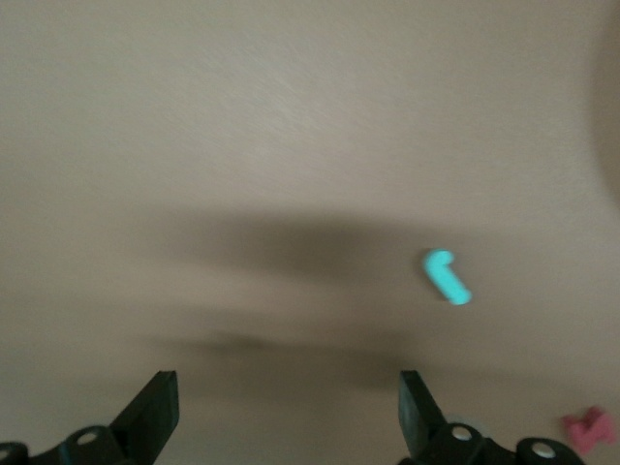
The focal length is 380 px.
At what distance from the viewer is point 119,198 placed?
0.202 meters

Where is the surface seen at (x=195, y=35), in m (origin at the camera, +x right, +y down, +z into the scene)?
(-0.060, -0.103, 0.190)

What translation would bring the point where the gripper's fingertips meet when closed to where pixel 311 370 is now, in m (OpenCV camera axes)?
(0.009, 0.017, 0.058)

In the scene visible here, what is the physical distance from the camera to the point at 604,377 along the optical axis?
0.748 ft

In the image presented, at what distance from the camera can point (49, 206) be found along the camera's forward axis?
0.202 meters

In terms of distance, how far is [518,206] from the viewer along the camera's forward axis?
209 millimetres

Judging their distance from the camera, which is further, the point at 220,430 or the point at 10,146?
the point at 220,430

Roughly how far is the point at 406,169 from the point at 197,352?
0.158 meters

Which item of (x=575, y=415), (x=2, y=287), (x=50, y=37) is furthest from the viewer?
(x=575, y=415)

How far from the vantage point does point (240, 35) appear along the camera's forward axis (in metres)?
0.191

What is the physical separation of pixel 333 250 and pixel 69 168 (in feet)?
0.490

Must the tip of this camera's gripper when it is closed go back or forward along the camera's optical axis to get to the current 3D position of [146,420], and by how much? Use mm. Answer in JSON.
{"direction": "back", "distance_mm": 42}

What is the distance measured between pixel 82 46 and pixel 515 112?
22.9 cm

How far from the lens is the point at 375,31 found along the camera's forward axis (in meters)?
0.192

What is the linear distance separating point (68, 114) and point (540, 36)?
0.821ft

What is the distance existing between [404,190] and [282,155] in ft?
0.227

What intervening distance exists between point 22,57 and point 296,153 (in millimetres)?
147

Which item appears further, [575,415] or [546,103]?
[575,415]

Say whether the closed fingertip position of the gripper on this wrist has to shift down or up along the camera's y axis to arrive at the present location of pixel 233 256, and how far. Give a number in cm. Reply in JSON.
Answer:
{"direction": "up", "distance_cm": 5.1}

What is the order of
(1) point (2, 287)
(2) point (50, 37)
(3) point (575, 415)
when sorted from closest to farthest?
1. (2) point (50, 37)
2. (1) point (2, 287)
3. (3) point (575, 415)

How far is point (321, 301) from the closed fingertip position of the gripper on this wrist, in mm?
59

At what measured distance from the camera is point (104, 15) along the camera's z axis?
0.187 metres

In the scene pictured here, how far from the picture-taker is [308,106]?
197mm

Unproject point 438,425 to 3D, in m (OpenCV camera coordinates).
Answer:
(0.038, 0.057, 0.113)

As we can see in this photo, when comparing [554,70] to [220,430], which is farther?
[220,430]

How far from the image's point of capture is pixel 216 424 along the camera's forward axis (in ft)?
0.741

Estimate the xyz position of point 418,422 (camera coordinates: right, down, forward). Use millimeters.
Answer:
(34, 59, 119)
